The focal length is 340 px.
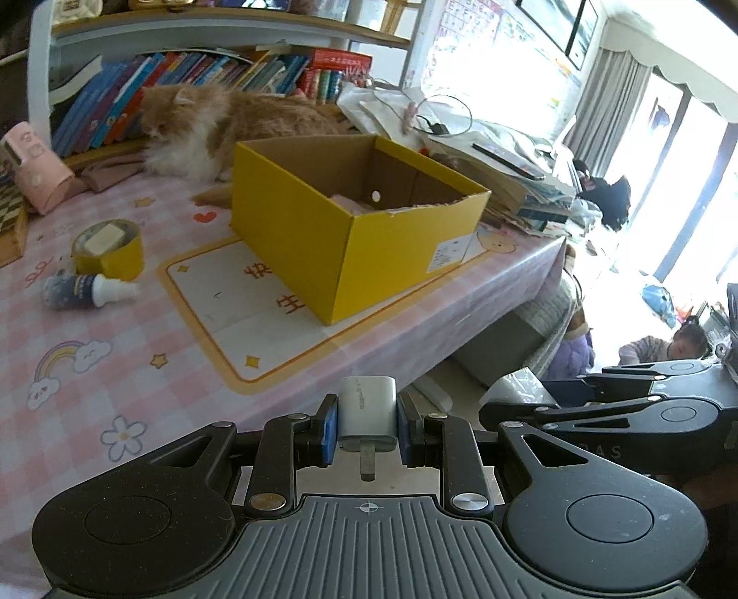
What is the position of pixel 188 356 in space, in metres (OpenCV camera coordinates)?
(-0.154, 0.033, 0.261)

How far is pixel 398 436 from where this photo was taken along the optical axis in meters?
0.12

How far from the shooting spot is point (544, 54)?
1.63m

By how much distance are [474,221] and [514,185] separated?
0.797ft

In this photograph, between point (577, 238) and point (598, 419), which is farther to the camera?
point (577, 238)

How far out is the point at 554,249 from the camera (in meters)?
0.69

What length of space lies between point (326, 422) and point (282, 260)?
26.7 centimetres

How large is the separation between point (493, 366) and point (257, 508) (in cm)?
124.1

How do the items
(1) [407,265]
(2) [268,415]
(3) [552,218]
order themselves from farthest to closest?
1. (3) [552,218]
2. (1) [407,265]
3. (2) [268,415]

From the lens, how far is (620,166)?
2.67 meters

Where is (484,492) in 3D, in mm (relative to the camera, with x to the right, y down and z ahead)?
(23, 36, 62)

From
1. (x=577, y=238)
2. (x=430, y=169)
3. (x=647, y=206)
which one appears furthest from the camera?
(x=647, y=206)

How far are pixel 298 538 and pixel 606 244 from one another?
257.3cm

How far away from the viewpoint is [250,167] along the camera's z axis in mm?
329

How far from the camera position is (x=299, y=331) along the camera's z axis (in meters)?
0.31

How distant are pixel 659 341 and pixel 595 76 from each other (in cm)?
297.5

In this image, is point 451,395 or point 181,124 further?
point 451,395

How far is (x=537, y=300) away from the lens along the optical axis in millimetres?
866

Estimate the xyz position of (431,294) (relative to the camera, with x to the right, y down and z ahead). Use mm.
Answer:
(70, -27, 399)

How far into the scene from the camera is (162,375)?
0.24 m

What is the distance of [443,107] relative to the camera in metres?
0.82

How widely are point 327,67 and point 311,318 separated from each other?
0.81 metres
